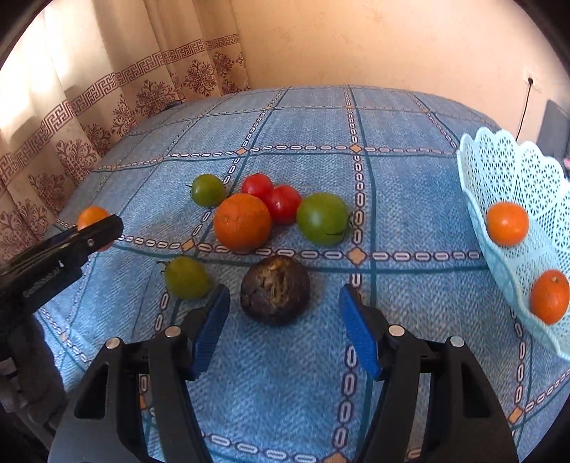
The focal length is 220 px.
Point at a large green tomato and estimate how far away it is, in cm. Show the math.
Position in the image: (323, 218)
Edges: (319, 245), (325, 192)
Span in the image = √((325 - 319)² + (245 - 192)²) = 53 px
Physical span ≈ 3.3 cm
Depth = focal length · physical span / span in the image = 220 · 3.3 / 53 = 13.7 cm
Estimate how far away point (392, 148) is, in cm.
19.7
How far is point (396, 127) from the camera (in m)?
0.22
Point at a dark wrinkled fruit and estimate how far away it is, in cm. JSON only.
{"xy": [274, 289], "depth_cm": 10.8}
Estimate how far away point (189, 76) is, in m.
0.55
